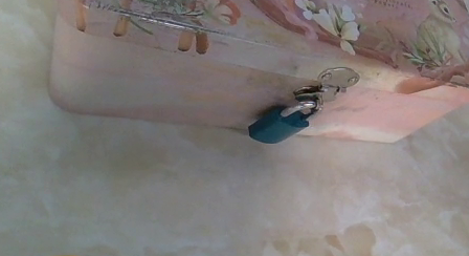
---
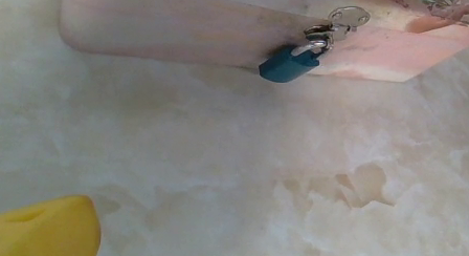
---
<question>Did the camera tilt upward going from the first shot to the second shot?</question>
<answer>no</answer>
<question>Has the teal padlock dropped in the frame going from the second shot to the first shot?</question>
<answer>yes</answer>
